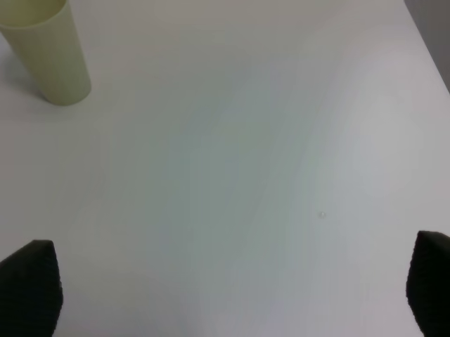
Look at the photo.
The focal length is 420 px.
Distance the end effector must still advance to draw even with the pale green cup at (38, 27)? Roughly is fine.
0.31 meters
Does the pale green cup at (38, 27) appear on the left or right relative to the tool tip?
Left
